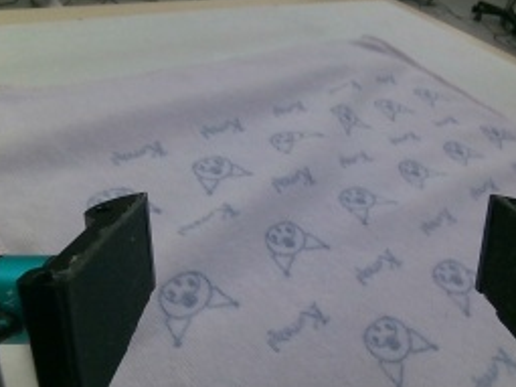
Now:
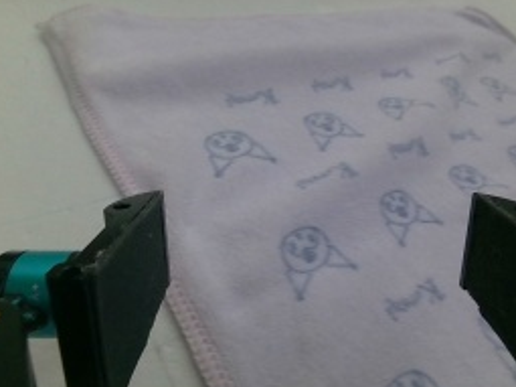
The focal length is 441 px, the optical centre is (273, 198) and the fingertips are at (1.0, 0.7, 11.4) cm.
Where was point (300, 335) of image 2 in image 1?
[175, 382]
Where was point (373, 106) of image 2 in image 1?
[264, 143]
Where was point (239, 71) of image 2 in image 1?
[127, 129]
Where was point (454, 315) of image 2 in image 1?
[338, 336]
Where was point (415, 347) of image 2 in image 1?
[297, 374]
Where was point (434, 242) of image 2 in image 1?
[321, 267]
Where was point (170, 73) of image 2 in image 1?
[54, 140]
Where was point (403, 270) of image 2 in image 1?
[287, 299]
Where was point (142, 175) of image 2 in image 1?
[17, 245]
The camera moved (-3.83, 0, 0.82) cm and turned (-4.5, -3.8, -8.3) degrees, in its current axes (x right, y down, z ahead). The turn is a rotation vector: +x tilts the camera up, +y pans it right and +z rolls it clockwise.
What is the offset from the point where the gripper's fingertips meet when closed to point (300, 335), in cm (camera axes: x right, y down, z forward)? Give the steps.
Match in image 1: (175, 382)
Lens distortion: small
Corrected for the turn = (175, 382) rotated by (4.5, 3.8, 8.3) degrees = (186, 327)
Shift in x = 186 - 300 = -114 px
Pixels from centre = 186 - 273 = -87 px
Depth = (focal length * move right - pixels from centre * move ahead) / shift = (441 * (-3.83) - (-87) * 0.82) / (-114) = (-1689.03 - (-71.34)) / (-114) = -1617.69 / (-114) = 14.2 cm
Right of the camera = (x - centre x) * depth / focal length = (300 - 273) * 14.2 / 441 = 0.9 cm
Down from the camera = (y - centre y) * depth / focal length = (335 - 198) * 14.2 / 441 = 4.4 cm
Offset = (right, down, depth) - fingertips = (0.9, 4.4, 14.2) - (1.0, 0.7, 11.4) = (-0.1, 3.7, 2.8) cm
Would the fingertips close on that exact spot? no
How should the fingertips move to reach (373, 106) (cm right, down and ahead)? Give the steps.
Match in image 1: (264, 143)
Lens distortion: small
Corrected for the turn = (264, 143) rotated by (4.5, 3.8, 8.3) degrees = (304, 109)
Shift in x = 304 - 373 = -69 px
Pixels from centre = 304 - 273 = 31 px
Depth = (focal length * move right - pixels from centre * move ahead) / shift = (441 * (-3.83) - 31 * 0.82) / (-69) = (-1689.03 - 25.42) / (-69) = -1714.45 / (-69) = 24.8 cm
Right of the camera = (x - centre x) * depth / focal length = (373 - 273) * 24.8 / 441 = 5.6 cm
Down from the camera = (y - centre y) * depth / focal length = (106 - 198) * 24.8 / 441 = -5.2 cm
Offset = (right, down, depth) - fingertips = (5.6, -5.2, 24.8) - (1.0, 0.7, 11.4) = (4.6, -5.9, 13.4) cm
Would the fingertips close on that exact spot? no
